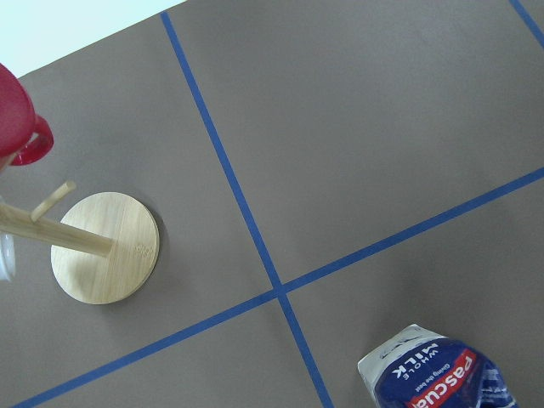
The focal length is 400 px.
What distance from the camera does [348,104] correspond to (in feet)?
1.543

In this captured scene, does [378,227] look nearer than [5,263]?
No

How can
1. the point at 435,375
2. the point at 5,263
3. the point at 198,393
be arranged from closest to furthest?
1. the point at 435,375
2. the point at 5,263
3. the point at 198,393

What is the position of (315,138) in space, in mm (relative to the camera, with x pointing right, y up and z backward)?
(51, 79, -465)

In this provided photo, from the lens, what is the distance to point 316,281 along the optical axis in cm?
42.7

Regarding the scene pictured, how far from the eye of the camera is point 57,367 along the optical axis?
0.435 metres

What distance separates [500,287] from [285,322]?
0.224 meters

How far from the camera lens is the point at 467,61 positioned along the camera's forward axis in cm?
46.6

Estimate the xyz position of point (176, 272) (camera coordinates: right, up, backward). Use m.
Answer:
(-0.108, -0.075, -0.446)

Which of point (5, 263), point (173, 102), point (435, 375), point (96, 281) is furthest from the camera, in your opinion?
point (173, 102)

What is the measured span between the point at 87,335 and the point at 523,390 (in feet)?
1.493

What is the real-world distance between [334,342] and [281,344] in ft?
0.180

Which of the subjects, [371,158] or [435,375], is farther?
[371,158]

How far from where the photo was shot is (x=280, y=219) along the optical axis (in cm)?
44.7

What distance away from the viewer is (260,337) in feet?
1.377

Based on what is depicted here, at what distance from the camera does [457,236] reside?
42.2cm

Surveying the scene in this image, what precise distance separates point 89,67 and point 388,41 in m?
0.387

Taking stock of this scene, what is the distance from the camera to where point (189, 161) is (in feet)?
1.562

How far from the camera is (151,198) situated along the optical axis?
47.0cm

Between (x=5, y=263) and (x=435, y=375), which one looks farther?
(x=5, y=263)

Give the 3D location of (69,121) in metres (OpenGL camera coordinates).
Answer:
(-0.261, 0.110, -0.508)

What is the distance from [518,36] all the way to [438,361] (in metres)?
0.410

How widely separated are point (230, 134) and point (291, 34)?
0.153 metres
